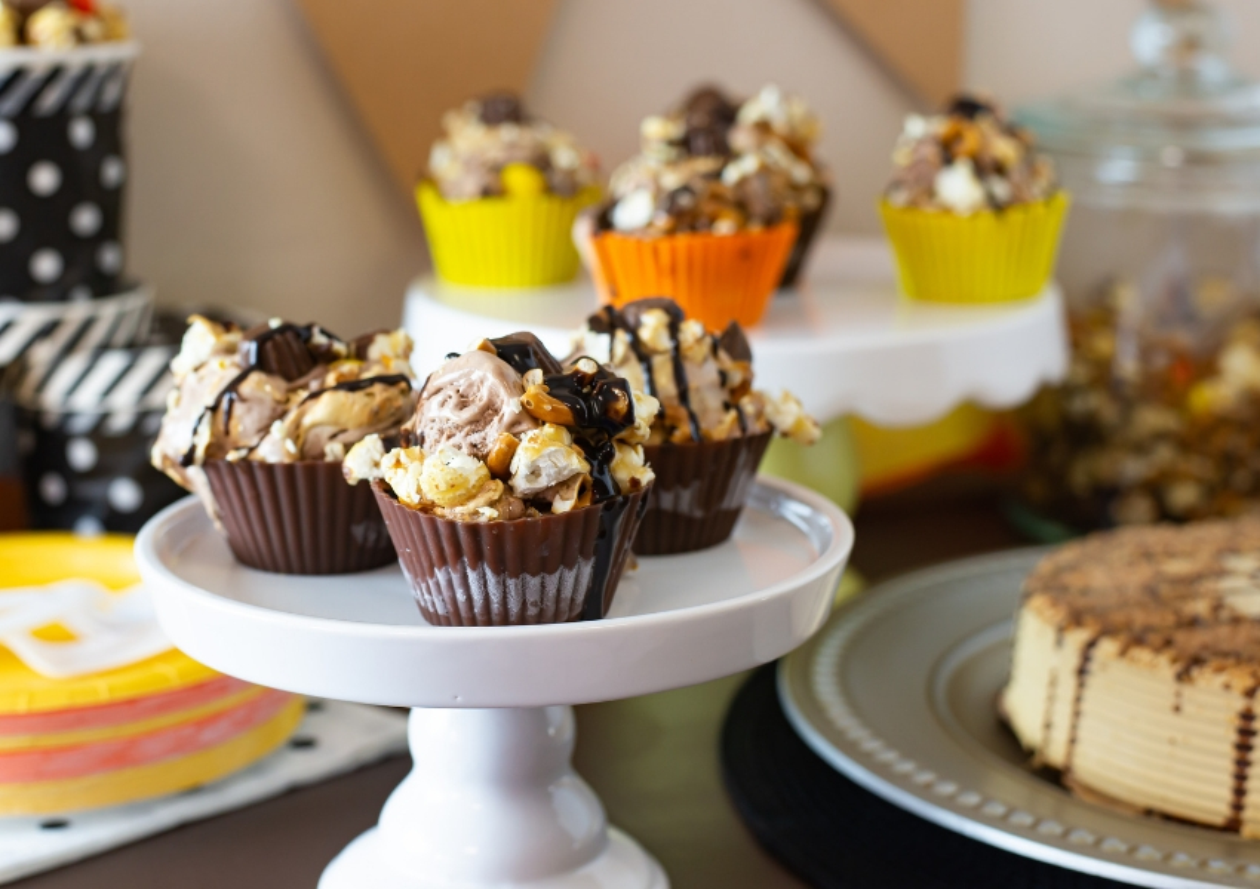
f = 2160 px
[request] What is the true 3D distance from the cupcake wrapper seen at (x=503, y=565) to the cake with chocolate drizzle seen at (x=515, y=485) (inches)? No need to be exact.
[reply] 1 inch
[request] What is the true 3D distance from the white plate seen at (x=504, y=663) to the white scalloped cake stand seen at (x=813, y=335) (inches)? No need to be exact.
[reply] 12 inches
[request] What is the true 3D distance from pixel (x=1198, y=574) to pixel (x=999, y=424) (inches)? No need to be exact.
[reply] 16 inches
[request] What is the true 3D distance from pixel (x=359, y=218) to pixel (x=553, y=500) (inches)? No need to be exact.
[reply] 17 inches
